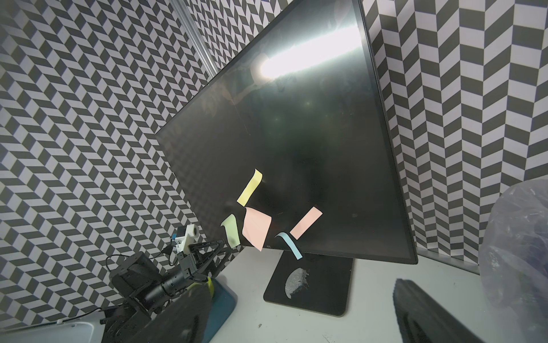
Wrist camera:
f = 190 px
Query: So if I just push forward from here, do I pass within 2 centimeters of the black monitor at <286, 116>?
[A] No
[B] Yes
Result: [A] No
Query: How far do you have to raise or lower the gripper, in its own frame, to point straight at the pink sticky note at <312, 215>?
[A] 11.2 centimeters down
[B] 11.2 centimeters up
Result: [A] 11.2 centimeters down
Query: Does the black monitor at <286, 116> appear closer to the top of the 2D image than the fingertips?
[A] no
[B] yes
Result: [B] yes
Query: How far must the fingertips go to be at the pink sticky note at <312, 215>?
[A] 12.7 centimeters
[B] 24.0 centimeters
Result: [B] 24.0 centimeters
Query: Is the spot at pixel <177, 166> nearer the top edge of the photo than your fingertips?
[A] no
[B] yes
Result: [B] yes
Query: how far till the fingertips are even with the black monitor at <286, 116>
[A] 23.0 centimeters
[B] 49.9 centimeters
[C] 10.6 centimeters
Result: [A] 23.0 centimeters
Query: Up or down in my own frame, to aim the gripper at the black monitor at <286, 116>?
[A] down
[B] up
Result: [B] up
